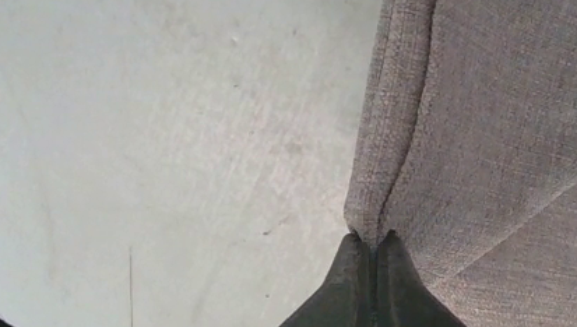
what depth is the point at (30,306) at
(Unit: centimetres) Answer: about 28.7 centimetres
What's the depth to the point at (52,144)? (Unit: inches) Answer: about 10.0 inches
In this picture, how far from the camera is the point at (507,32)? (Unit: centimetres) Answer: about 16.3 centimetres
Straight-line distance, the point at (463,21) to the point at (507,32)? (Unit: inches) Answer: about 0.5 inches
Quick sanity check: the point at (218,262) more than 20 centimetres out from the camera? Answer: yes
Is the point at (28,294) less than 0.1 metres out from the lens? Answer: no
